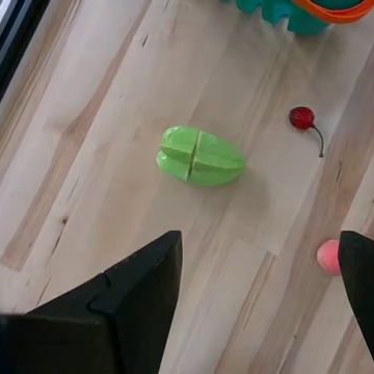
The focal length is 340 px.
Before approaching the pink ball at (x=327, y=256), how far must I move horizontally and vertically to be lined up? Give it in centimetres. Number only. Positive means left and up. -> [-7.1, -10.5]
Can you see if the red cherry at (x=303, y=117) is left of the fingertips? Return a boolean. -> false
How far to go forward till I'm level with the pink ball at (x=327, y=256)? Give it in centimetres. Number only. -> 17.0
Forward distance along the gripper's pointing direction, fingertips to the red cherry at (x=303, y=117)? Give it in centimetres. Number only. -> 22.4
In the gripper's frame, what's the up/down move from the current aim to the red cherry at (x=303, y=117)? Give it in centimetres. Number only. Use signs: + is up. -> 1.2
